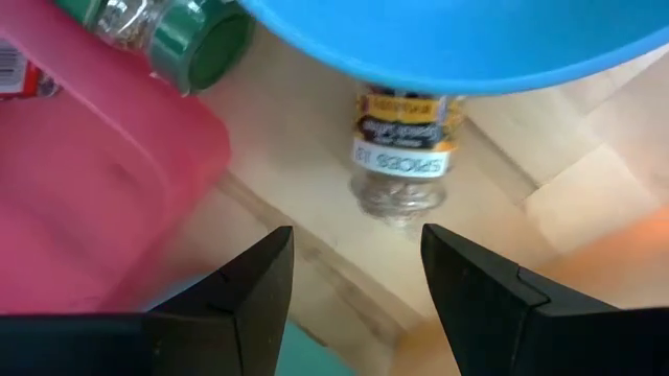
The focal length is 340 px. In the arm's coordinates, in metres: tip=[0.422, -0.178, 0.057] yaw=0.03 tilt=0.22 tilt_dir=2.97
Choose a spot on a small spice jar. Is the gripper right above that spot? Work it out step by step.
Small spice jar: at (402, 168)
Spot straight below the gripper: (374, 214)
Error right in the image ≈ 0.011 m
Error up in the image ≈ 0.022 m
Image right, in the arm's axes = (cos(yaw), sin(yaw)) = (cos(0.03), sin(0.03)) = (1.000, 0.030)
Image up, in the arm's axes = (-sin(yaw), cos(yaw)) = (-0.030, 1.000)
Move = error right × image right + error up × image up = 0.011 × (1.000, 0.030) + 0.022 × (-0.030, 1.000) = (0.010, 0.022) m
New position = tip + move = (0.422, -0.178) + (0.010, 0.022) = (0.432, -0.156) m
Distance to move = √(0.010² + 0.022²) = 0.024 m
Lined up (within 0.02 m)? 0.024 ≥ 0.02, so no
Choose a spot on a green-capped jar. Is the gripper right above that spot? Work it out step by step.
Green-capped jar: at (168, 32)
Spot straight below the gripper: (374, 214)
Error right in the image ≈ -0.070 m
Error up in the image ≈ 0.065 m
Image right, in the arm's axes = (cos(yaw), sin(yaw)) = (cos(0.03), sin(0.03)) = (1.000, 0.030)
Image up, in the arm's axes = (-sin(yaw), cos(yaw)) = (-0.030, 1.000)
Move = error right × image right + error up × image up = -0.070 × (1.000, 0.030) + 0.065 × (-0.030, 1.000) = (-0.072, 0.063) m
New position = tip + move = (0.422, -0.178) + (-0.072, 0.063) = (0.350, -0.115) m
Distance to move = √((-0.072)² + 0.063²) = 0.096 m
Lined up (within 0.02 m)? 0.096 ≥ 0.02, so no
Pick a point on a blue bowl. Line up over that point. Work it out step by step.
Blue bowl: at (460, 43)
Spot straight below the gripper: (374, 214)
Error right in the image ≈ 0.023 m
Error up in the image ≈ 0.060 m
Image right, in the arm's axes = (cos(yaw), sin(yaw)) = (cos(0.03), sin(0.03)) = (1.000, 0.030)
Image up, in the arm's axes = (-sin(yaw), cos(yaw)) = (-0.030, 1.000)
Move = error right × image right + error up × image up = 0.023 × (1.000, 0.030) + 0.060 × (-0.030, 1.000) = (0.021, 0.061) m
New position = tip + move = (0.422, -0.178) + (0.021, 0.061) = (0.443, -0.117) m
Distance to move = √(0.021² + 0.061²) = 0.065 m
Lined up to begin with (within 0.02 m)? 0.065 ≥ 0.02, so no
